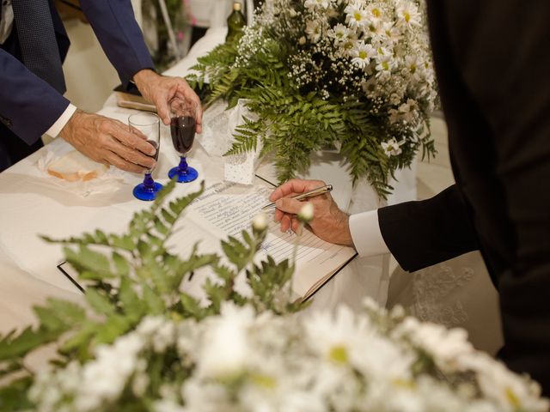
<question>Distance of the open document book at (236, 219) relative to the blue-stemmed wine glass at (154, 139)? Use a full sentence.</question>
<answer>The direct distance between the blue-stemmed wine glass at (154, 139) and the open document book at (236, 219) works out to 7 inches.</answer>
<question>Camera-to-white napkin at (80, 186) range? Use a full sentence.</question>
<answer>The z-distance from the camera to the white napkin at (80, 186) is 43 inches.</answer>
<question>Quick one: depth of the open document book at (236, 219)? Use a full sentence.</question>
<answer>In camera coordinates, the open document book at (236, 219) has a depth of 41 inches.</answer>
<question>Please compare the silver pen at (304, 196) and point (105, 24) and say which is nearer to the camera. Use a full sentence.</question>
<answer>Of the silver pen at (304, 196) and point (105, 24), the lower depth value goes to the silver pen at (304, 196).</answer>
